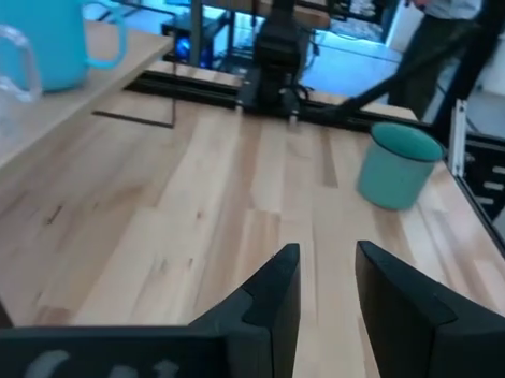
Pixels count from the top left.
From the camera's viewpoint, on which side of the blue mug at <48, 19> is the teal mug at <402, 183> not located: left or right? Answer in JSON. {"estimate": "left"}
If the teal mug at <402, 183> were dragged vertically to the bottom of the photo, would the bottom-right quarter contain it? Answer in JSON. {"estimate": "yes"}
If the image is covered over from the top downward, is the handle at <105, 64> hidden before the teal mug at <402, 183>? Answer in JSON. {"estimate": "yes"}
The handle would vanish from the frame earliest under a pan in which direction, left or right? Answer in JSON. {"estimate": "right"}
If only the left half of the picture were kept, would the handle be cropped out? Answer in JSON. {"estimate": "no"}
